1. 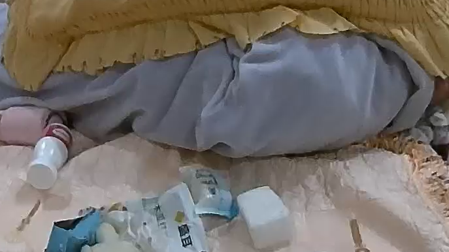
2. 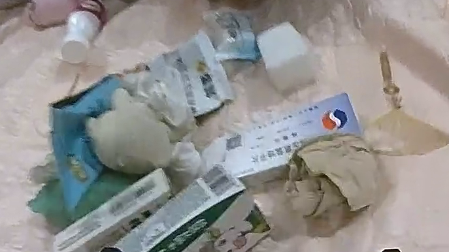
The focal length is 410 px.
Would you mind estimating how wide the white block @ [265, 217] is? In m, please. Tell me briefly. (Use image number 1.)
I'd say 0.040 m.

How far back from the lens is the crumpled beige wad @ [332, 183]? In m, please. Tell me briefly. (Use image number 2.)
I'd estimate 0.238 m.

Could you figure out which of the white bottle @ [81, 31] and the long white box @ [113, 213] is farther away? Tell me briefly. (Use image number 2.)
The white bottle.

